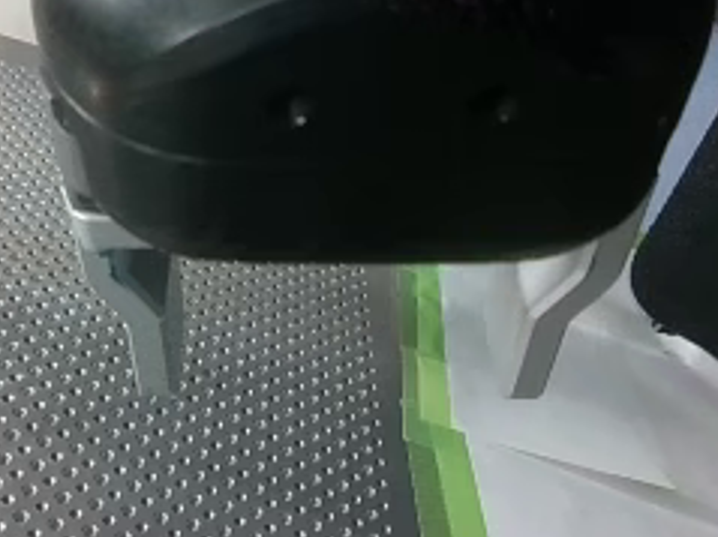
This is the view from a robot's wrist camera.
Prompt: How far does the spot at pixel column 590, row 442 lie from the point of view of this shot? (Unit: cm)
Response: It's about 76.8 cm away.

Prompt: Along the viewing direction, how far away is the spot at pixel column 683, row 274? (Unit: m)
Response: That's 0.985 m.

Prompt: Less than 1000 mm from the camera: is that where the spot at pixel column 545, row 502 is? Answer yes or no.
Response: yes

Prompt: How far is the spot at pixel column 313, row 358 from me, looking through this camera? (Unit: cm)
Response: Around 72.3 cm.

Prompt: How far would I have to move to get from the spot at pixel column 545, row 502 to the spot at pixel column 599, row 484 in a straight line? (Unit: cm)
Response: Best guess: 6.4 cm.

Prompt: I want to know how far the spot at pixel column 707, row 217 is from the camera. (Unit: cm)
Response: It's roughly 95.9 cm from the lens.

